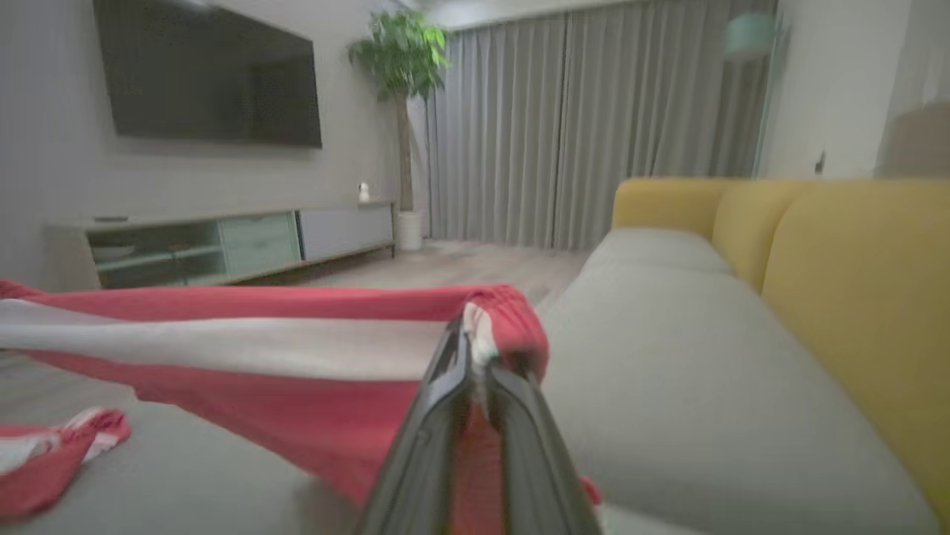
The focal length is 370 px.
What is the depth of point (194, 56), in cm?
184.7
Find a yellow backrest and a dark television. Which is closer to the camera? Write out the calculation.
Yellow backrest: at (856, 290), depth ≈ 64.6 cm
Dark television: at (209, 71), depth ≈ 192.0 cm
Depths: 64.6 < 192.0
Answer: yellow backrest
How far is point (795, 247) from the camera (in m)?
0.98
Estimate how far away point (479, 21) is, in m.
3.32
